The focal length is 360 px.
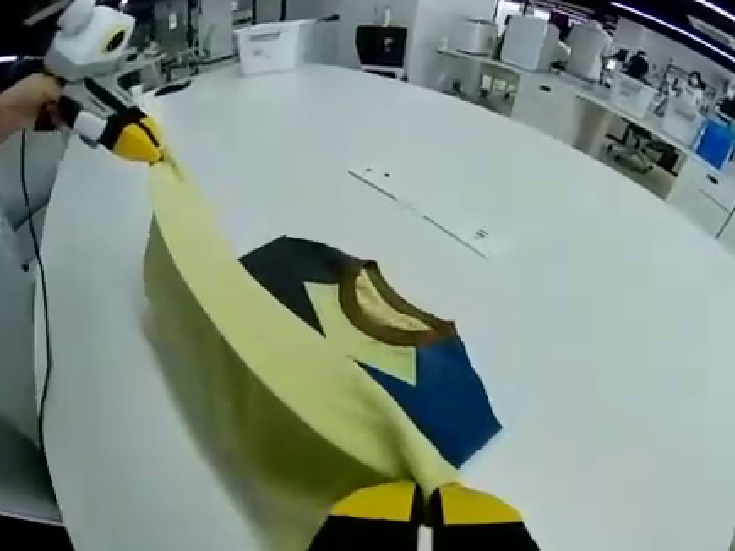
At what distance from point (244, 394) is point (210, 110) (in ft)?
3.16

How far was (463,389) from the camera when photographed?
28.7cm

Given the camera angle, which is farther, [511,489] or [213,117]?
[213,117]

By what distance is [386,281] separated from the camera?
1.274ft

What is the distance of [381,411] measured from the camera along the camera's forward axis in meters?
0.13

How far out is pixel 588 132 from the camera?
2.13 meters

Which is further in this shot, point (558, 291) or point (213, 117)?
point (213, 117)

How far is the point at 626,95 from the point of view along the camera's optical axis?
1.48 meters

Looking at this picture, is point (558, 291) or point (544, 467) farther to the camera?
point (558, 291)

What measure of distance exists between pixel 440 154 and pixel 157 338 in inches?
22.49

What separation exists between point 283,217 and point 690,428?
577mm

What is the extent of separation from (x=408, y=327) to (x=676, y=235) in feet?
2.10

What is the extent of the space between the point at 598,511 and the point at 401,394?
20.3 cm

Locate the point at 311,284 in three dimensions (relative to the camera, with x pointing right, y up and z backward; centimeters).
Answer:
(-6.0, -0.9, -38.2)

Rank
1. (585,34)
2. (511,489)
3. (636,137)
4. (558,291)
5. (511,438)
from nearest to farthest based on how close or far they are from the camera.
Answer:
1. (511,489)
2. (511,438)
3. (558,291)
4. (585,34)
5. (636,137)

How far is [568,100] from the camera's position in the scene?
1757mm

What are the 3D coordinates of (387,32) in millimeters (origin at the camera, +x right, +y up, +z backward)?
(71, 1803, -2190)

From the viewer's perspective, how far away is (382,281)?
1.272 feet

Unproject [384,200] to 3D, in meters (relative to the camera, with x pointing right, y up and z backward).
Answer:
(0.023, 0.111, -0.519)

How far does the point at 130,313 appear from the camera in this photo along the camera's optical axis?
35.3 cm

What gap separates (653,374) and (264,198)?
57.5 cm

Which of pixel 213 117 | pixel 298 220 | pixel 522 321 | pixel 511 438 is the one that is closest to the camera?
pixel 511 438

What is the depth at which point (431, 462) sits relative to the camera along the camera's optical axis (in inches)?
4.42
